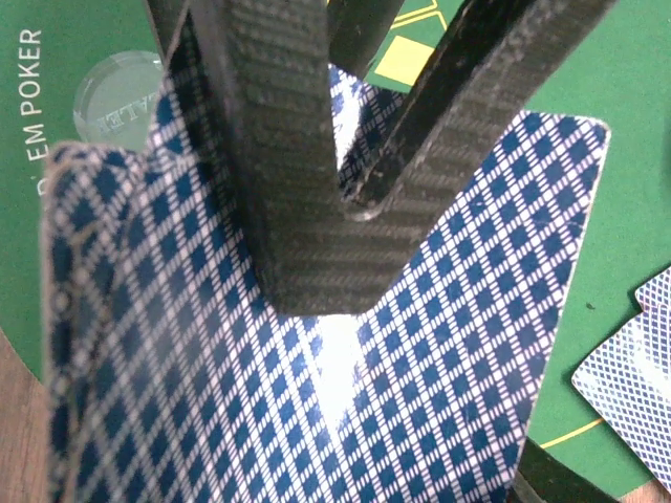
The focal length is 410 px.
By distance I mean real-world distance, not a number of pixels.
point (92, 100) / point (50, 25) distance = 5 cm
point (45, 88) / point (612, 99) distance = 30 cm
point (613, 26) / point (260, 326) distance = 27 cm
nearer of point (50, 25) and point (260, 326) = point (260, 326)
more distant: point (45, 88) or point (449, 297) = point (45, 88)
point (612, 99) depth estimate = 22 cm
